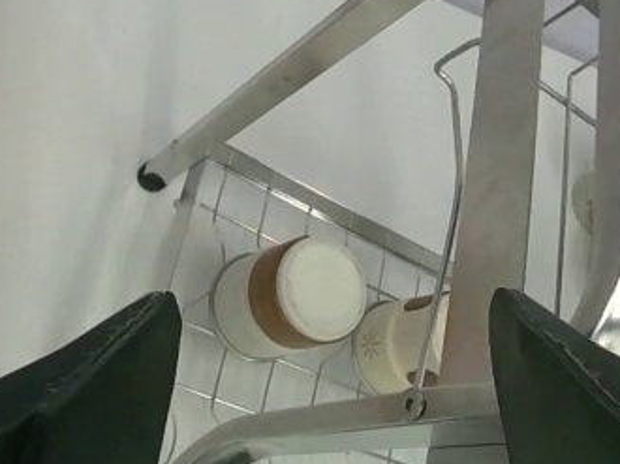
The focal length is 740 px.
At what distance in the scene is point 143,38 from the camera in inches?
22.93

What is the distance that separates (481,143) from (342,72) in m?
0.470

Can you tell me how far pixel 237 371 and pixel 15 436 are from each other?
1.565 feet

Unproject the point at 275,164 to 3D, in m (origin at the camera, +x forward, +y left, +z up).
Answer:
(0.624, 0.029, 0.058)

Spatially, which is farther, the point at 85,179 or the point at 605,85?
the point at 85,179

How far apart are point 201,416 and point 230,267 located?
0.111m

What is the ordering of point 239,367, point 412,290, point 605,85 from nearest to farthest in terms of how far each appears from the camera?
point 605,85, point 239,367, point 412,290

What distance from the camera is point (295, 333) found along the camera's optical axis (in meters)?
0.447

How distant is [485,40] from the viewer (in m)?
0.264

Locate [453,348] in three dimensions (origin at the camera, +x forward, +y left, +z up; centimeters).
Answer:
(20.8, -4.1, -3.3)

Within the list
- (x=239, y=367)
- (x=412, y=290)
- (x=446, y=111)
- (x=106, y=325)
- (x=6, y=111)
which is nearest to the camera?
(x=106, y=325)

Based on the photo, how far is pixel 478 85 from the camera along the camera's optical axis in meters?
0.255

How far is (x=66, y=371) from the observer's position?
0.102 meters

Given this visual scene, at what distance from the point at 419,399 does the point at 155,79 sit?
45.0 centimetres

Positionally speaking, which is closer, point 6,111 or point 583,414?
point 583,414

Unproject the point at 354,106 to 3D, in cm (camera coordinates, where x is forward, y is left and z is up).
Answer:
(68.9, -4.2, 11.9)

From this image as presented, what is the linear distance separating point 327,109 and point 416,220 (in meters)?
0.134

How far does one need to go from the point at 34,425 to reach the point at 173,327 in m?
0.066

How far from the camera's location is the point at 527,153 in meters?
0.223

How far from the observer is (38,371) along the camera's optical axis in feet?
0.337

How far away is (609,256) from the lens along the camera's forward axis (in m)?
0.155

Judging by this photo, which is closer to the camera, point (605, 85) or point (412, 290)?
point (605, 85)

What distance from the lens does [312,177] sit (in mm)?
641
